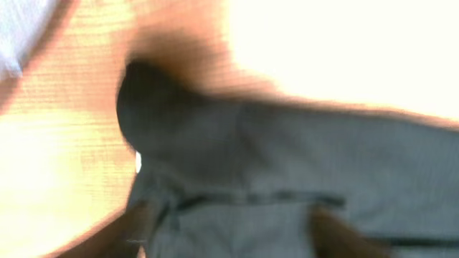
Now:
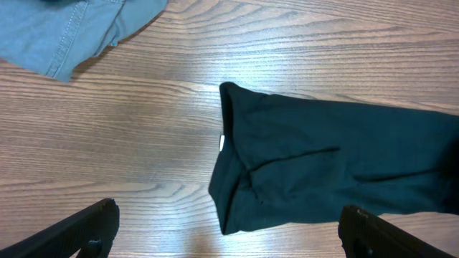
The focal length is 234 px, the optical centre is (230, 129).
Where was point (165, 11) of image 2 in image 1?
out of view
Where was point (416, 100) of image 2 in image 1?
out of view
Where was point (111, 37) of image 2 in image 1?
out of view
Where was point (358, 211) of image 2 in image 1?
on the gripper
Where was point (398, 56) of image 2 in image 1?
out of view
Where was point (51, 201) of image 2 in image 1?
out of view
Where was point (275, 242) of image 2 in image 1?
out of view
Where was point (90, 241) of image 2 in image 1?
on the gripper
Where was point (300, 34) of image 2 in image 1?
out of view
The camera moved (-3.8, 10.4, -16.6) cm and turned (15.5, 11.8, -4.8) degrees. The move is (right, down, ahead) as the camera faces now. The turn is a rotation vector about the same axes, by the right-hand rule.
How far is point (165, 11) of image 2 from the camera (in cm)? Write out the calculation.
In image 1: out of view, so can't triangulate
Depth ≈ 32.8 cm
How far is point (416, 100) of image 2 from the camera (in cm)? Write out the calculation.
In image 1: out of view, so can't triangulate
Depth ≈ 40.6 cm
